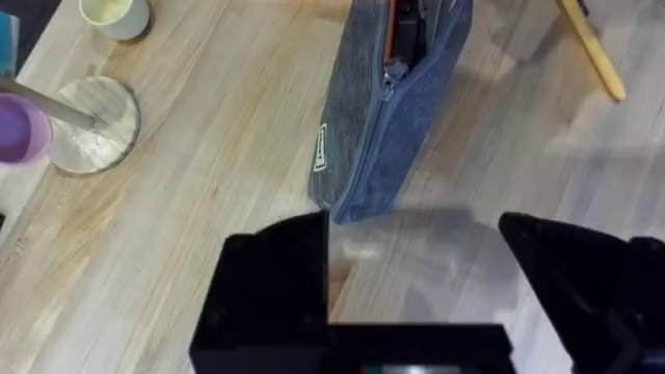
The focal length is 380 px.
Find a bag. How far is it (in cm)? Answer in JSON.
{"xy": [398, 55], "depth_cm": 26.0}
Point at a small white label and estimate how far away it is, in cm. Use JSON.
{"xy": [319, 159], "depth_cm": 32.7}
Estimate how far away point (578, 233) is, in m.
0.140
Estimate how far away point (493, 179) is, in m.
0.334
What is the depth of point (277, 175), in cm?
35.5
